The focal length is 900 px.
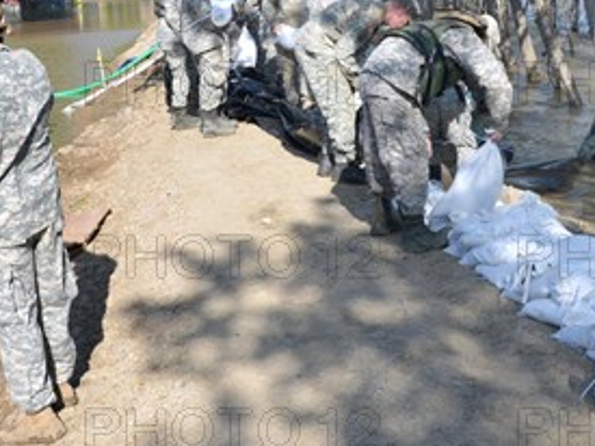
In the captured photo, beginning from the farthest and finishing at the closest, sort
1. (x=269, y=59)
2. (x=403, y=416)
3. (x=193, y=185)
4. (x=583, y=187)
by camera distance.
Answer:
(x=269, y=59), (x=583, y=187), (x=193, y=185), (x=403, y=416)

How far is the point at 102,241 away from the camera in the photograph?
6763mm

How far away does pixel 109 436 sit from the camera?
407 cm

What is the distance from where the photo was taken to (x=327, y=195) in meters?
7.24

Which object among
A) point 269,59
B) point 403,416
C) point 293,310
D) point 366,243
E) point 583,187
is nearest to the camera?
point 403,416

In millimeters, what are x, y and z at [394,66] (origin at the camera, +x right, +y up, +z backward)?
(614, 989, -5638)

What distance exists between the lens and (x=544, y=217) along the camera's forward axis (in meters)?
5.62

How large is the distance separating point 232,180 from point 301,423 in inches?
162

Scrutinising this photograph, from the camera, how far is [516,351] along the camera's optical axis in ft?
14.6

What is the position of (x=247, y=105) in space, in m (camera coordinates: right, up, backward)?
(-0.57, 1.35, -10.22)

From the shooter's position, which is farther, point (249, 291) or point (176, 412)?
point (249, 291)

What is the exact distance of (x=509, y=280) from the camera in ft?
16.8

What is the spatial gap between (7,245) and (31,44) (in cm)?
2570

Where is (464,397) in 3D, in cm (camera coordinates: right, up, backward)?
(74, -77, -409)

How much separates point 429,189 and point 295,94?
13.8ft

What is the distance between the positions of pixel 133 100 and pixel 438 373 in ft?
34.1

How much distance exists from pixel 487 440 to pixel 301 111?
234 inches

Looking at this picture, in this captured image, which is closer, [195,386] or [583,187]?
[195,386]

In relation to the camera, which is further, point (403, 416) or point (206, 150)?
point (206, 150)

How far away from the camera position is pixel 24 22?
3803 centimetres

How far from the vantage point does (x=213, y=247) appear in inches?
248

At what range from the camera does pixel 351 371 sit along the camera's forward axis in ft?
14.4

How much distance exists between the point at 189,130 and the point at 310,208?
3476 mm
